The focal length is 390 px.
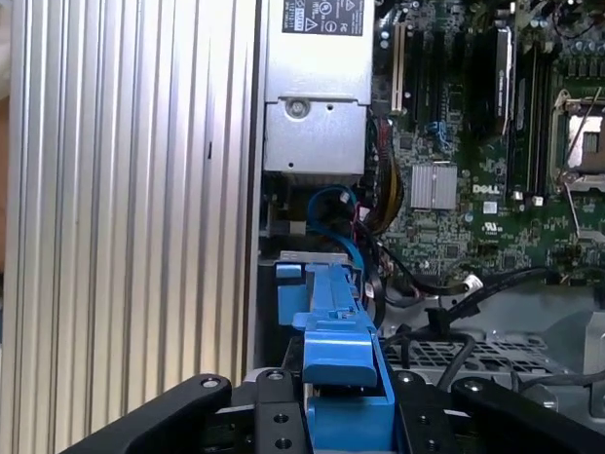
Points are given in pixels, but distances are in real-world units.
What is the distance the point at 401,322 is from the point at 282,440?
33.7 cm

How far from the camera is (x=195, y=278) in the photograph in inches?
16.05

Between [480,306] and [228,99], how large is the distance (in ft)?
1.12

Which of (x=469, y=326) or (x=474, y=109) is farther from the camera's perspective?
(x=469, y=326)

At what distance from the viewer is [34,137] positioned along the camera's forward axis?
41.1 cm

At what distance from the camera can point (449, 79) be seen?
378 millimetres

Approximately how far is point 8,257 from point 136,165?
0.575ft

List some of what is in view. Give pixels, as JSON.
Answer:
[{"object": "blue cable", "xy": [312, 220]}]

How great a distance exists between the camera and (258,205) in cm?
23.9

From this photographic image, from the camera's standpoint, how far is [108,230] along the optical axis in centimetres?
40.9

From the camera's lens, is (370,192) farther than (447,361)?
Yes

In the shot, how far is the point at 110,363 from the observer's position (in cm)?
41.2

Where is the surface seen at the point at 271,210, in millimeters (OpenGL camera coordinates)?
(-22, 11, -271)

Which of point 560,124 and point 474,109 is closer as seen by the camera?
point 474,109

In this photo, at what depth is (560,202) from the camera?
0.38 m

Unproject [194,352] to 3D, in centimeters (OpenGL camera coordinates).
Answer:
(-11.6, -13.4, -40.8)

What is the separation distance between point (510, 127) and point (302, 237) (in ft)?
0.79

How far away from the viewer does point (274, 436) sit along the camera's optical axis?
80 millimetres
